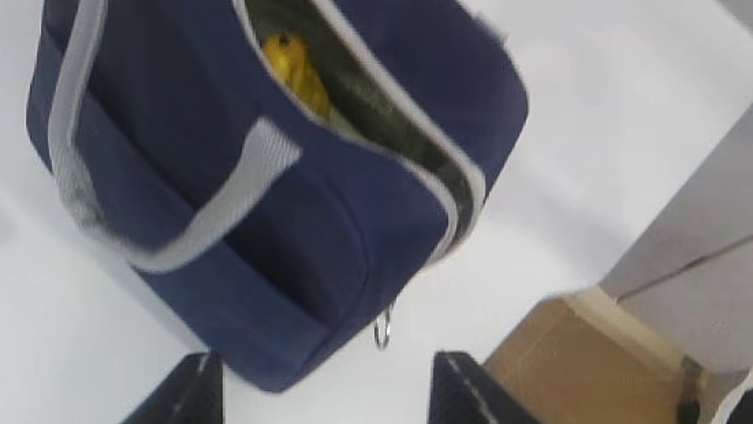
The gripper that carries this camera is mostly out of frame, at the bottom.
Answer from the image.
Q: Where's the banana at <295, 74> relative to the claw, left or right?
A: Should be left.
Q: Estimate how much forward motion is left before the fingertips draw even with the banana at <295, 74>. No need to be exact.
A: Around 216 millimetres forward.
Q: For alignment with the lunch bag at <276, 149>, is a left correction of the hand required? (yes/no)
A: Yes
Q: What's the image-vertical offset of the lunch bag at <276, 149> from the gripper's line in the wrist camera? No need to be exact.
A: Target offset 16 millimetres up.
Q: Guess how far the lunch bag at <276, 149> is from the lens. No need to be exact.
A: Somewhere near 233 millimetres.
